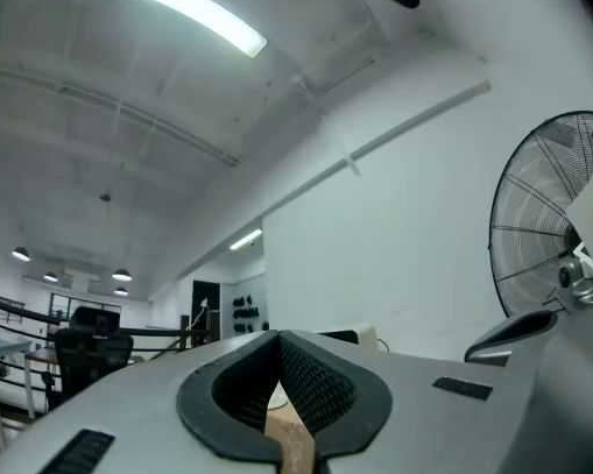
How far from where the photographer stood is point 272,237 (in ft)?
5.271

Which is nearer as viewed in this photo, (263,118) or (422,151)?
(422,151)

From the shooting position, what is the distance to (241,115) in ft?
6.216

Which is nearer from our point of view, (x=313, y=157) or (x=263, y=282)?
(x=313, y=157)

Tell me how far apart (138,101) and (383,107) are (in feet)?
8.322

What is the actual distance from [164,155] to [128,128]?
2.232 feet

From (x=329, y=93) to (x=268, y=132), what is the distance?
3.066 ft

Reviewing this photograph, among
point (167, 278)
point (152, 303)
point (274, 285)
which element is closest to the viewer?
point (274, 285)

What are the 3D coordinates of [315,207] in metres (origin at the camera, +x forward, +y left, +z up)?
(1.390, -0.149, 0.230)

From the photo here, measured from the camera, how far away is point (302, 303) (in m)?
1.228

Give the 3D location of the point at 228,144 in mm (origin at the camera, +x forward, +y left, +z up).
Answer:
(2208, 915, 1305)

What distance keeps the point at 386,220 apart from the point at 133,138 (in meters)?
3.200

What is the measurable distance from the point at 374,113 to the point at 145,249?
6117 mm

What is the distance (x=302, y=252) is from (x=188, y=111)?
212.2cm

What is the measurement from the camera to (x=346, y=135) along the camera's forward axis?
1308mm

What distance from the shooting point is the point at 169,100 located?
1436 mm

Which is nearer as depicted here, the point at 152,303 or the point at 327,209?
the point at 327,209

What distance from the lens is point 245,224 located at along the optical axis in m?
1.871

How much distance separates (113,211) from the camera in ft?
8.755

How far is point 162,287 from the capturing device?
379.0cm

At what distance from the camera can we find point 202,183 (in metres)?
2.877

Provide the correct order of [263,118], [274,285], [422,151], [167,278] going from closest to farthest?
[422,151], [274,285], [263,118], [167,278]

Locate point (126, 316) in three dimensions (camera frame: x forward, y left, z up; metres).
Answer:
(4.069, 5.720, -2.713)
